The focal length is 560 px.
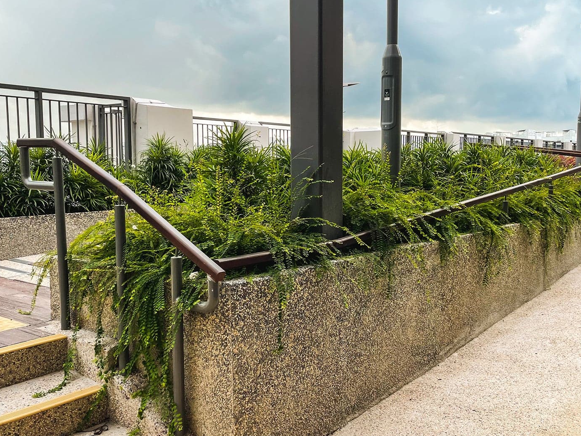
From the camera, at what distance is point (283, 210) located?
3521mm

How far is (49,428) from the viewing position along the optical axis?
2.86 meters

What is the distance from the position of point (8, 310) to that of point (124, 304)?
5.21 feet

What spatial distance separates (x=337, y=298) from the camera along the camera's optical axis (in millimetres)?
3221

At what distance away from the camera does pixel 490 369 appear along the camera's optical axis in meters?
4.10

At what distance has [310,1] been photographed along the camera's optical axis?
3.16 m

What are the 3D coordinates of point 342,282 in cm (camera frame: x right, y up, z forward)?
(31, -37, 326)

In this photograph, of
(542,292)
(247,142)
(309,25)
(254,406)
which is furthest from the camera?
(542,292)

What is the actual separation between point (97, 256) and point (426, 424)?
220 centimetres

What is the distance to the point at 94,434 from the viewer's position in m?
2.94

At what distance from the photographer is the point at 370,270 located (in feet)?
11.4

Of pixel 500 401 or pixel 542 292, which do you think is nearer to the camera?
pixel 500 401

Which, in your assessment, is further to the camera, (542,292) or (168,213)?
(542,292)

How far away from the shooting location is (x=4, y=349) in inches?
125

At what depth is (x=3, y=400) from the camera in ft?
9.71

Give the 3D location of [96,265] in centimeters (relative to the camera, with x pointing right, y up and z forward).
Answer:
(-108, -27, 321)

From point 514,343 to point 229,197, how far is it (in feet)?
8.81

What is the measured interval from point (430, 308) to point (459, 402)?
2.46ft

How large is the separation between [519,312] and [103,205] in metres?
5.17

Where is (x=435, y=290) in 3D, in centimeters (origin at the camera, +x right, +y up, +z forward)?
(109, -55, 414)

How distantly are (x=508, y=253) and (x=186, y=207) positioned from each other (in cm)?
323

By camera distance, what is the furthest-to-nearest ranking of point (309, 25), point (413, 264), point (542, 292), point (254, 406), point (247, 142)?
point (542, 292), point (247, 142), point (413, 264), point (309, 25), point (254, 406)

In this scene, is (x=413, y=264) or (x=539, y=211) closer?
(x=413, y=264)
